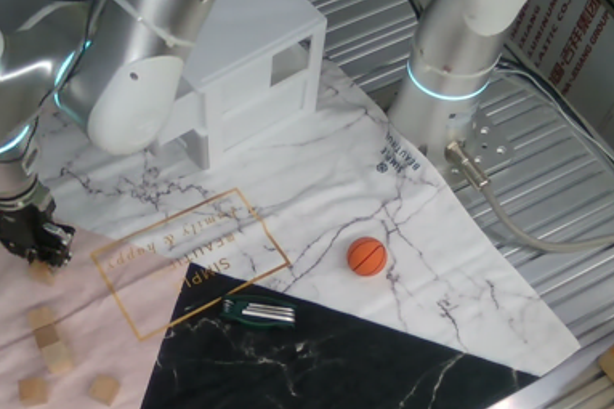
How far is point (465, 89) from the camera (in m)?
1.066
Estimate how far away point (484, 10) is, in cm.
92.7
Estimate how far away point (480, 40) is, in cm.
98.4
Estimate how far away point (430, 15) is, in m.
1.005
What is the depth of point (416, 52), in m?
1.064
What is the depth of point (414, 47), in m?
1.068
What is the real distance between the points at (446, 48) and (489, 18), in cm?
7.6
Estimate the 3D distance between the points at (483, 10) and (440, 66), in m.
0.120
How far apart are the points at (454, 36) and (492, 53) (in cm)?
7.4
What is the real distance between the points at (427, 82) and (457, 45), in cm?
8.8
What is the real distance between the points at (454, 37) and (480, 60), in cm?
5.8
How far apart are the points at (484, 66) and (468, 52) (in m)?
0.050
